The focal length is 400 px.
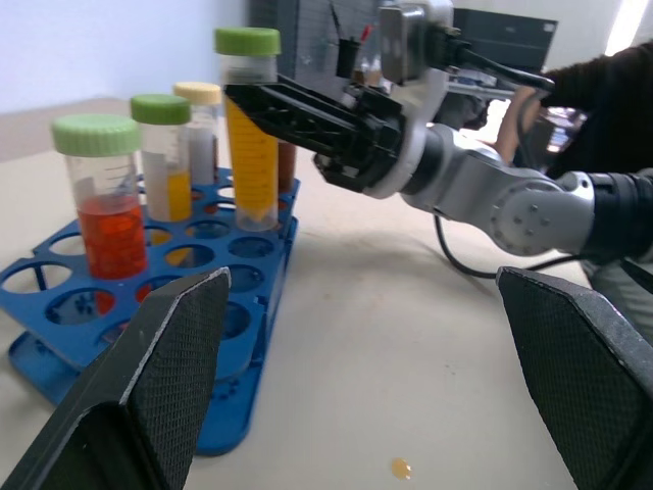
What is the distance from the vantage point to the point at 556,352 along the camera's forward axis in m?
0.08

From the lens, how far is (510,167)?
0.27 m

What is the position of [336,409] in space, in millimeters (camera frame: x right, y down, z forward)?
(6, 80, 197)

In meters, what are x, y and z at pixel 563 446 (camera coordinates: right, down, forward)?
(0.045, 0.037, 0.074)

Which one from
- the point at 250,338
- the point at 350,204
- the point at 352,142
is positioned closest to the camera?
the point at 250,338

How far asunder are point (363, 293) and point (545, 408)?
21.0 cm

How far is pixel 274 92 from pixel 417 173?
10.6 cm

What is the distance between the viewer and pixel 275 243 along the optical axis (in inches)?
9.86

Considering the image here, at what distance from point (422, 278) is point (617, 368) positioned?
0.26m

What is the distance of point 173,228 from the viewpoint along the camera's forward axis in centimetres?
25.5

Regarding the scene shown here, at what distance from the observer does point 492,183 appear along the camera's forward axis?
265mm

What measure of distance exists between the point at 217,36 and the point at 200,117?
0.11m

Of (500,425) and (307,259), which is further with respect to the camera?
(307,259)

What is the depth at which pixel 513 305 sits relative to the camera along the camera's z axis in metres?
0.09

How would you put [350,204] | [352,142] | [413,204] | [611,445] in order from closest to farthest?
[611,445] → [352,142] → [413,204] → [350,204]

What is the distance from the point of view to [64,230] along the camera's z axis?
23.4 centimetres

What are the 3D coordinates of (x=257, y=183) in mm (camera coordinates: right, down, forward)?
(-41, -39, 245)

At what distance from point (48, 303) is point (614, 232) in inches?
12.81

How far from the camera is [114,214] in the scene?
18.6 centimetres

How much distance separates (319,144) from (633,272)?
23.6 cm

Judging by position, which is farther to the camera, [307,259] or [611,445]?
[307,259]

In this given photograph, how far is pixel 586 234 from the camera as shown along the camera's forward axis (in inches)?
10.32
